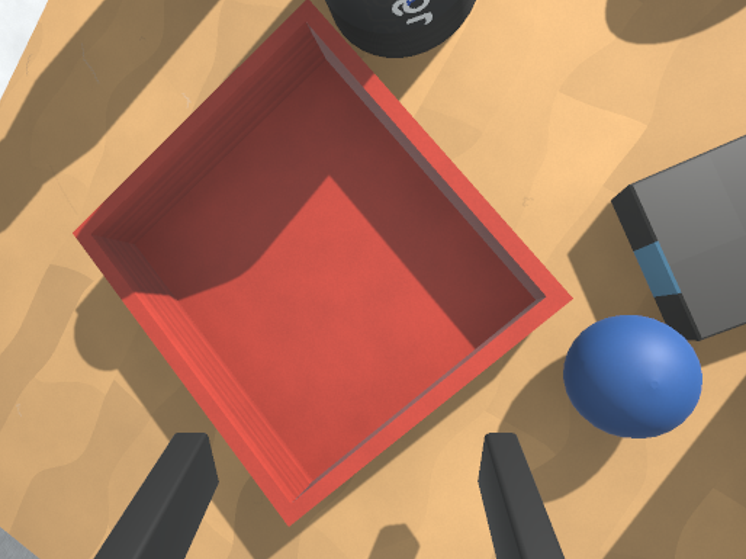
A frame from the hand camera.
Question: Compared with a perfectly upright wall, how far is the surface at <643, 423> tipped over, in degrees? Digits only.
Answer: 51

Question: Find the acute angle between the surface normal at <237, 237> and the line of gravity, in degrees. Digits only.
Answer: 0

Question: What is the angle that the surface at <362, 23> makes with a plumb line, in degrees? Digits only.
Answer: 1

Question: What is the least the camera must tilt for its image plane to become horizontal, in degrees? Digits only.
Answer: 14

